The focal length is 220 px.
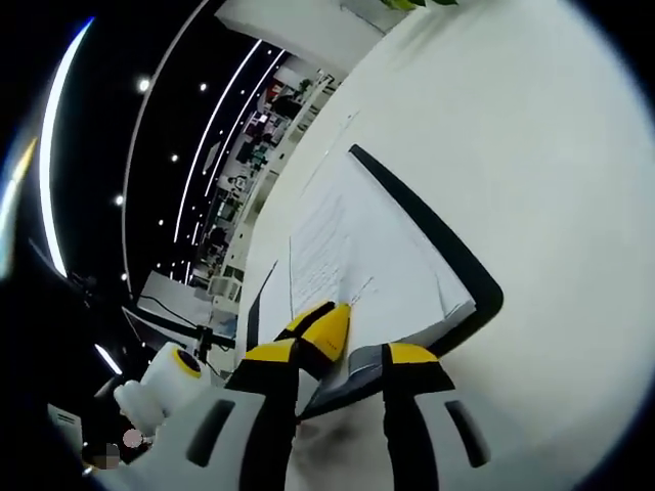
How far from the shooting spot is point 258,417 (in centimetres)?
5.2

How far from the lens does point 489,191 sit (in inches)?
4.24

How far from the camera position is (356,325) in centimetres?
15.5

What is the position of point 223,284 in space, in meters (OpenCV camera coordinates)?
(-1.766, 0.535, 3.039)

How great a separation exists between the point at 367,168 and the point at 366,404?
0.252 meters

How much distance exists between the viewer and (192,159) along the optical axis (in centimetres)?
402.4

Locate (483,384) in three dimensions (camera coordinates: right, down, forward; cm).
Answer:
(7.3, 6.6, 7.3)

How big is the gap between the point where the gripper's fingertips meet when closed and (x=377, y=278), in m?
0.058

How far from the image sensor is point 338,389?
0.145m

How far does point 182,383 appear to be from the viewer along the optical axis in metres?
0.088

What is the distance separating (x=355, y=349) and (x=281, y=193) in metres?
0.676

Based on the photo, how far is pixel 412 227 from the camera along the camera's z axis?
14.4 cm

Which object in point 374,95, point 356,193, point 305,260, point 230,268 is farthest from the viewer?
point 230,268

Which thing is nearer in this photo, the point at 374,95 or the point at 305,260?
the point at 305,260

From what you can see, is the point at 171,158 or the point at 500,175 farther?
the point at 171,158

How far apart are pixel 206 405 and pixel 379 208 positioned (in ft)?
0.604

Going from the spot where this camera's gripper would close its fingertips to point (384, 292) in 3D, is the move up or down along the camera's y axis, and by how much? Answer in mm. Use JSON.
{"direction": "up", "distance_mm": 33}

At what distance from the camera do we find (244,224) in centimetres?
256.1

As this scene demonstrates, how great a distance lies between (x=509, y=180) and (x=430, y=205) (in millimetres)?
65

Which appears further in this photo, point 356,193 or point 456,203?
point 356,193

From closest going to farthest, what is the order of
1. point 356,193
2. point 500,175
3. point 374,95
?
point 500,175
point 356,193
point 374,95

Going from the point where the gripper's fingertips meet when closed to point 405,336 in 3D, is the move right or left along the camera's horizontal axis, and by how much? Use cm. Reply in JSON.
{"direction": "right", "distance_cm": 3.7}

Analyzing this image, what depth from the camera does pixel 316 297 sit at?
226 millimetres

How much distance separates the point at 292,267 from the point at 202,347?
1.400 feet

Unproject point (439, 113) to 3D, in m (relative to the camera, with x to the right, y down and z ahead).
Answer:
(0.106, -0.141, 0.169)

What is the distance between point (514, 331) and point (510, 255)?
40mm

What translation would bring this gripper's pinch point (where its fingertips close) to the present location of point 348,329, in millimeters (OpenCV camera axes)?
(6, 0, 35)
